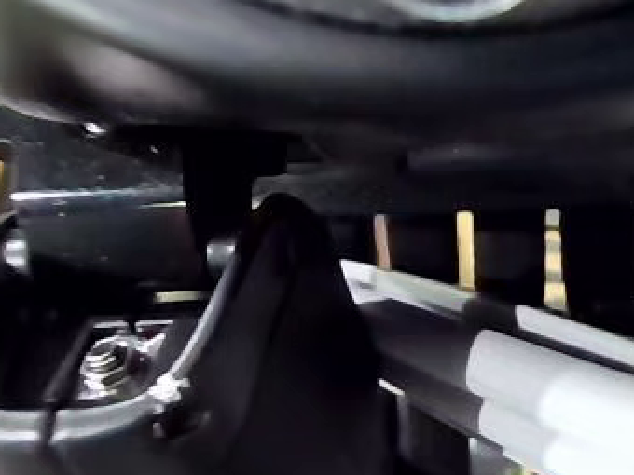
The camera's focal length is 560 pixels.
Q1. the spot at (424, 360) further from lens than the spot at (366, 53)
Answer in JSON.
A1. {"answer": true}

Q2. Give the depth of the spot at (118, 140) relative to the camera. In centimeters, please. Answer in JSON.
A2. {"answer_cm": 6.5}

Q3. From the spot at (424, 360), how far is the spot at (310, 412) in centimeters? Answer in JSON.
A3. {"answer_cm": 2.1}

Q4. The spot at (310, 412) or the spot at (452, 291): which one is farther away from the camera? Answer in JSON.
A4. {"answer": "spot at (452, 291)"}

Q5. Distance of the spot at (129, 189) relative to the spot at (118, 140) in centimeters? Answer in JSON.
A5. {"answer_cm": 0.5}

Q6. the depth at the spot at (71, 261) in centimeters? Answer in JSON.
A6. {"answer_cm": 6.9}

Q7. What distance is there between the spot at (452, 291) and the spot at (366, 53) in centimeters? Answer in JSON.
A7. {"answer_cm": 5.2}

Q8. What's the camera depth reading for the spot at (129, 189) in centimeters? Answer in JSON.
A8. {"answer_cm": 6.4}

